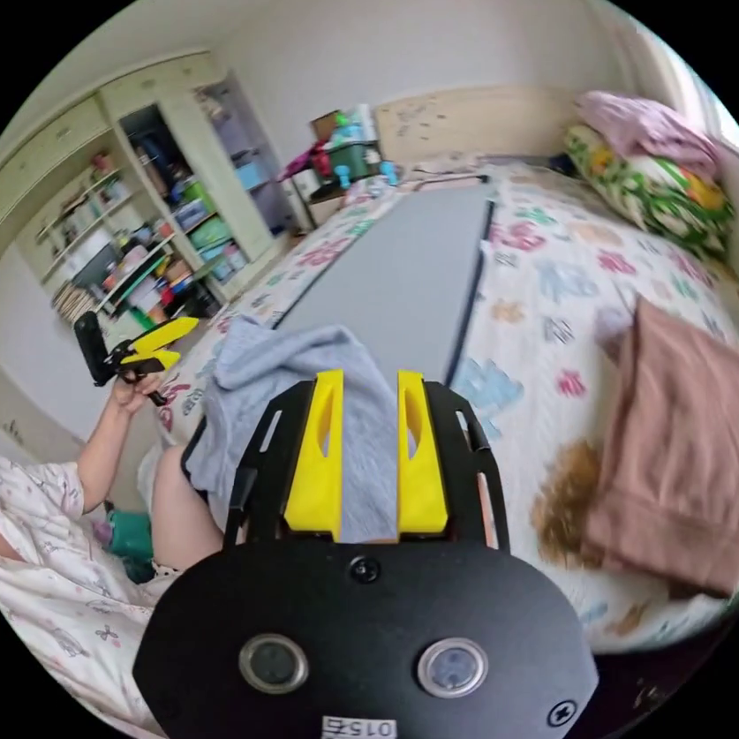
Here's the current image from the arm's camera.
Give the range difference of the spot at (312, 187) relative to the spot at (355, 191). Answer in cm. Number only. 32
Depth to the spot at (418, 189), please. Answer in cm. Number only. 122
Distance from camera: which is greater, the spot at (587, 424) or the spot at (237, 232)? spot at (237, 232)
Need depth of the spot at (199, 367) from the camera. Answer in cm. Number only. 71
